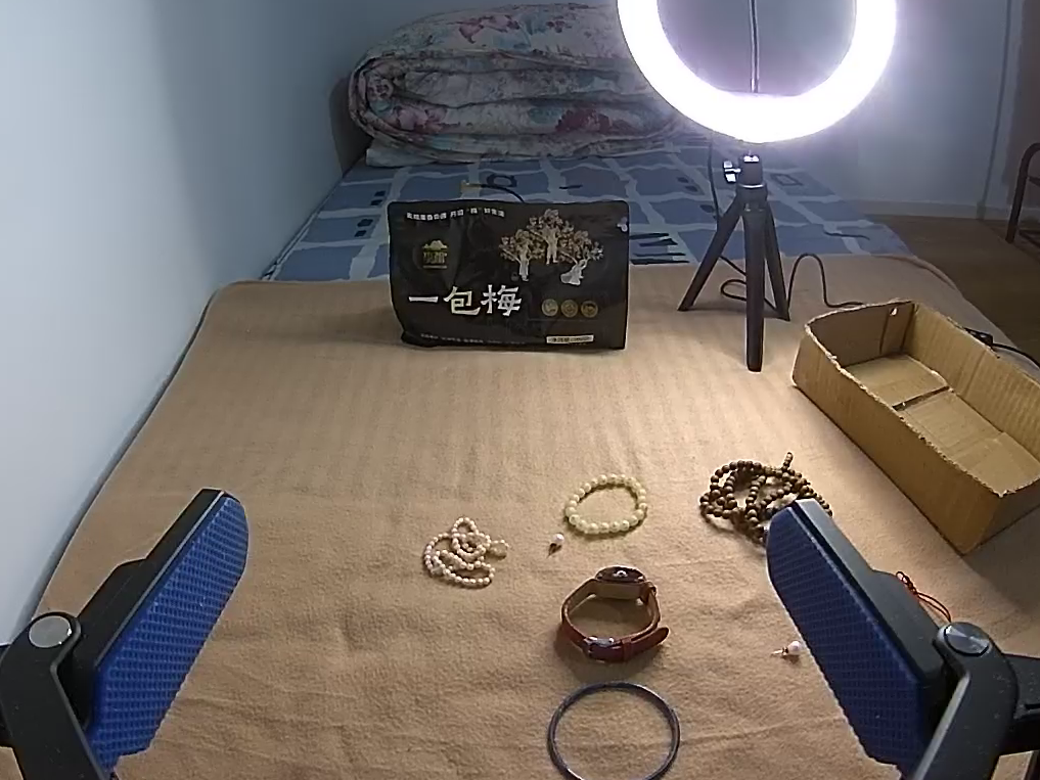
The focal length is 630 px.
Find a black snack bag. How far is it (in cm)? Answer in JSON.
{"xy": [478, 269], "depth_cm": 61.8}
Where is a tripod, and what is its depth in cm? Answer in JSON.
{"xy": [751, 209], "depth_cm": 57.6}
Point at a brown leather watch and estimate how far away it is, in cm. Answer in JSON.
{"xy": [620, 582], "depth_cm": 35.9}
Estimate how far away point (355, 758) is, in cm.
27.5
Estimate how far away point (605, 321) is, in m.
0.615
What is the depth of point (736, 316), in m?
0.678
